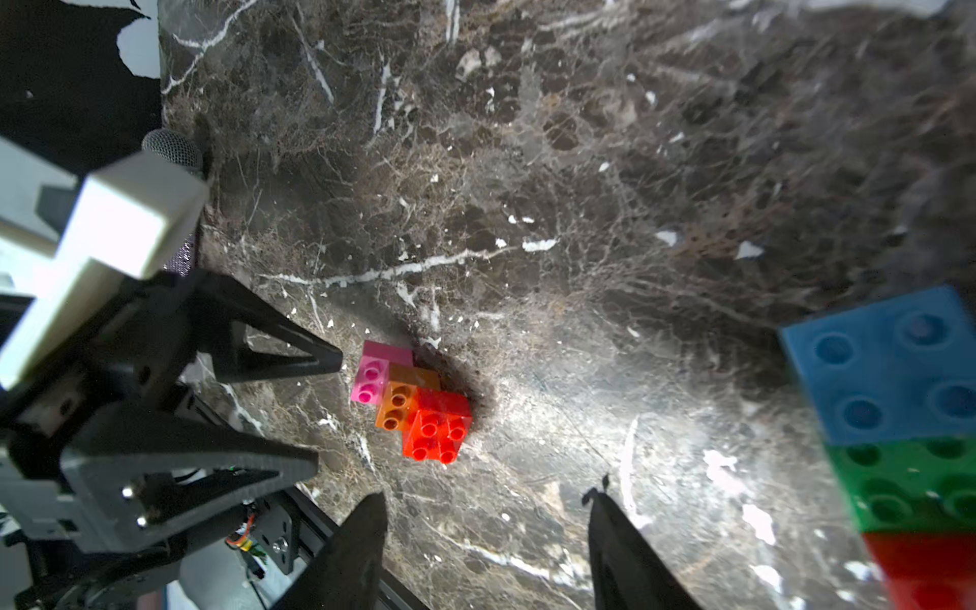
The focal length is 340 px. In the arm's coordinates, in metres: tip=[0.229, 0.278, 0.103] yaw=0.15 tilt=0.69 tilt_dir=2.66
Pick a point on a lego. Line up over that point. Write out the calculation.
Lego: at (882, 359)
Spot straight below the gripper: (587, 411)
Offset right in the image ≈ 0.087 m
Offset up in the image ≈ 0.041 m
Image right, in the arm's axes = (cos(yaw), sin(yaw)) = (cos(0.15), sin(0.15)) = (0.989, 0.149)
Image up, in the arm's axes = (-sin(yaw), cos(yaw)) = (-0.149, 0.989)
Move = offset right · image right + offset up · image up = 0.087 · (0.989, 0.149) + 0.041 · (-0.149, 0.989) = (0.080, 0.054) m
Target = tip + move = (0.229, 0.278) + (0.080, 0.054) = (0.309, 0.332) m
Length of the move = √(0.080² + 0.054²) = 0.097 m
Lined up before the move (within 0.02 m)? 0.097 ≥ 0.02, so no
